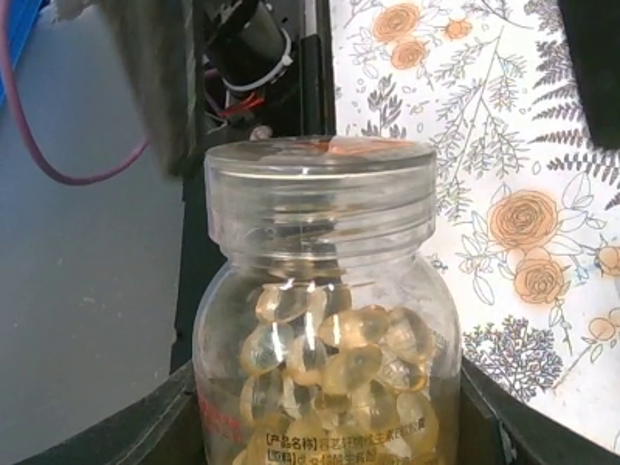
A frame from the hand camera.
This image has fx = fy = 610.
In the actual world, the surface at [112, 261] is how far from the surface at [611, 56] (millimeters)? 443
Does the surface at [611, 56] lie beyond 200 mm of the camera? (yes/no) No
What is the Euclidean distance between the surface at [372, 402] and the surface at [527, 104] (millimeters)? 338
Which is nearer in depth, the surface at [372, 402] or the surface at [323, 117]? surface at [372, 402]
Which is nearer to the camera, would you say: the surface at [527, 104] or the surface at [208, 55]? surface at [527, 104]
